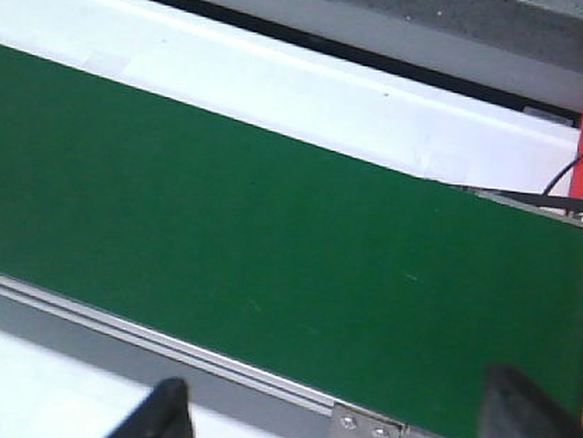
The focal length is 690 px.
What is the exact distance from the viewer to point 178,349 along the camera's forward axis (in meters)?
0.339

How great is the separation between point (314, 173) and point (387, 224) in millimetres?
53

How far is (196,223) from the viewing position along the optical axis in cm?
37.7

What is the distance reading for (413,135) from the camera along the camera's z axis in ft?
1.709

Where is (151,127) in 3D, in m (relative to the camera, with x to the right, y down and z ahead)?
(-0.083, -0.054, 0.420)

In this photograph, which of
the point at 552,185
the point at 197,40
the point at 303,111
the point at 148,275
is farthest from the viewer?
the point at 197,40

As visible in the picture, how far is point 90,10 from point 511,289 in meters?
0.424

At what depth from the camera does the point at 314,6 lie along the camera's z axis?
553mm

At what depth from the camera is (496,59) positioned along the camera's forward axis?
526mm

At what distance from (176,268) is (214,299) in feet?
0.090

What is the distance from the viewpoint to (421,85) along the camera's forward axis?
21.87 inches

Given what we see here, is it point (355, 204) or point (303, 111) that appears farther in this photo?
point (303, 111)

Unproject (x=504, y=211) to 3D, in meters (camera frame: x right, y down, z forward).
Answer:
(0.121, -0.004, 0.388)

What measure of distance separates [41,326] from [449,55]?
35.4 cm

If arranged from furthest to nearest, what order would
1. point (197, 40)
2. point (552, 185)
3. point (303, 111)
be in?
point (197, 40) → point (303, 111) → point (552, 185)

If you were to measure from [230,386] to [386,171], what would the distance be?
15.3cm

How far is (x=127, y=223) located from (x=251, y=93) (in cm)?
20.1

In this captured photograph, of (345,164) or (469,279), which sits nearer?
(469,279)

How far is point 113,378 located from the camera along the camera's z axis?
0.397 m

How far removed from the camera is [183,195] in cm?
38.9

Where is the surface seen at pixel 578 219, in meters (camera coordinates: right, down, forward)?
(0.164, 0.000, 0.390)

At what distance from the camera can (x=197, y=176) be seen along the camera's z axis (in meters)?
0.398

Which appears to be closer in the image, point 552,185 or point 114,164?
point 114,164
